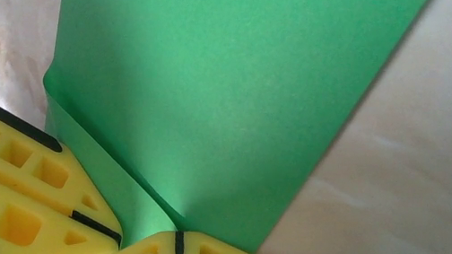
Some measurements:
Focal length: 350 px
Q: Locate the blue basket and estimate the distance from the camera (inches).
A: I don't see the blue basket anywhere in the frame.
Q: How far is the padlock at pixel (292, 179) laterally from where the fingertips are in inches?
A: I can't spot any padlock.
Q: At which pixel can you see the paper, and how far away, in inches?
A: (250, 33), 2.8 inches
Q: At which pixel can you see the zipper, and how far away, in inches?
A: I can't tell, because I don't see any zipper.
